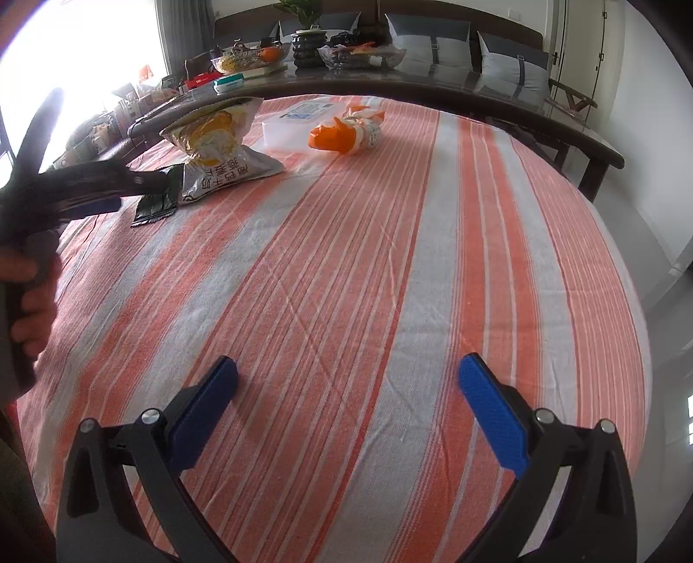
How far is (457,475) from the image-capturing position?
8.1 centimetres

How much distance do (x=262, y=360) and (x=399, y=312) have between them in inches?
2.71

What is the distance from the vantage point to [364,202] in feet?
0.591

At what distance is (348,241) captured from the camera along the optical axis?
6.18 inches

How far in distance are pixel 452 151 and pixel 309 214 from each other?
0.179 m

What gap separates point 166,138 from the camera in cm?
15.9

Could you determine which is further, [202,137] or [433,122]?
[433,122]

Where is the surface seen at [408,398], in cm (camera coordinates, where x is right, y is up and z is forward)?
(2.6, -4.6, 10.3)

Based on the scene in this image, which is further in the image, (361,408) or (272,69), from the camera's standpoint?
(272,69)

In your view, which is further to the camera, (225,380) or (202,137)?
(202,137)

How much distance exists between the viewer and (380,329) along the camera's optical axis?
12.3cm

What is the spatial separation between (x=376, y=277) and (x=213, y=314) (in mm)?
89

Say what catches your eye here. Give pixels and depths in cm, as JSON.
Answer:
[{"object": "dark wooden table", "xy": [433, 89], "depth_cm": 36.9}, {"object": "white plastic box", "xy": [295, 126], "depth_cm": 21.8}, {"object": "chip bag", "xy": [217, 143], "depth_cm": 16.4}]

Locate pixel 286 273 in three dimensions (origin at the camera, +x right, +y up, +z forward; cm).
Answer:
(-3.3, 0.8, 14.3)

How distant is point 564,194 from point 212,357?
0.347 m

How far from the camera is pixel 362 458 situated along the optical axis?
8.8 centimetres

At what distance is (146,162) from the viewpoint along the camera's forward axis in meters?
0.276

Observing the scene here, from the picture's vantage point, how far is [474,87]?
429 mm
